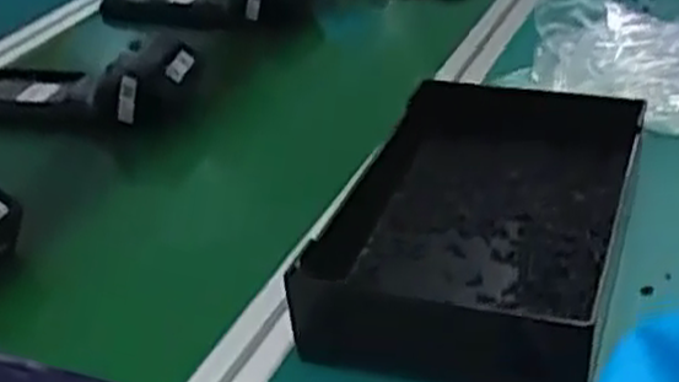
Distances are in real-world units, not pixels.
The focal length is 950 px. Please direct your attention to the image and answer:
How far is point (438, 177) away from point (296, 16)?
41.7 cm

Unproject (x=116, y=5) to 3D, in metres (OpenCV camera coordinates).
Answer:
(-0.243, -0.201, 1.095)

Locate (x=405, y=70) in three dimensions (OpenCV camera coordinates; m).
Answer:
(0.077, -0.136, 1.102)

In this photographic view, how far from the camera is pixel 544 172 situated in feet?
2.10

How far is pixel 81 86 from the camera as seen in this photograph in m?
0.85

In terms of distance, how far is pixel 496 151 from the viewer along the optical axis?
651mm

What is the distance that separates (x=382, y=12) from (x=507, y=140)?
0.42 m

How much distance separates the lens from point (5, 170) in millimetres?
915

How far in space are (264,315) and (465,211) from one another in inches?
6.06

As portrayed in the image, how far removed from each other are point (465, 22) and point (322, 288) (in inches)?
24.94

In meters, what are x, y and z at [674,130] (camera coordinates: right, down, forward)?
(0.246, -0.044, 0.689)

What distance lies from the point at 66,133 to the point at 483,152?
0.39 metres

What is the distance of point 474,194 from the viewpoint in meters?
0.63

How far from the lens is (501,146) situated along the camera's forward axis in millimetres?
651

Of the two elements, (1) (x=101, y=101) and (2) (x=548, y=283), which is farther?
(1) (x=101, y=101)

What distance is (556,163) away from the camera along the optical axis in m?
0.64

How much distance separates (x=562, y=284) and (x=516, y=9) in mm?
457

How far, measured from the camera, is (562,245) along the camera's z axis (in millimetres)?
562

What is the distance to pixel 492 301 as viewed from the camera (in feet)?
1.78
